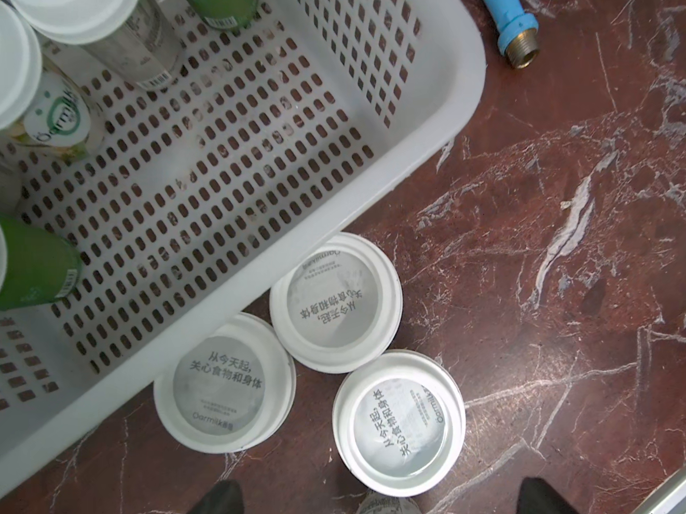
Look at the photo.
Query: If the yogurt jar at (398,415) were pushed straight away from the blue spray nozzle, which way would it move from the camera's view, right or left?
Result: left
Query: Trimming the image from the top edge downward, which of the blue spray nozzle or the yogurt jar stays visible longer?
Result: the yogurt jar
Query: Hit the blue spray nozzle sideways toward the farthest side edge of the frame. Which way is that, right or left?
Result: left
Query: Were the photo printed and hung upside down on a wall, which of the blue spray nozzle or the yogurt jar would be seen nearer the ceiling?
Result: the yogurt jar
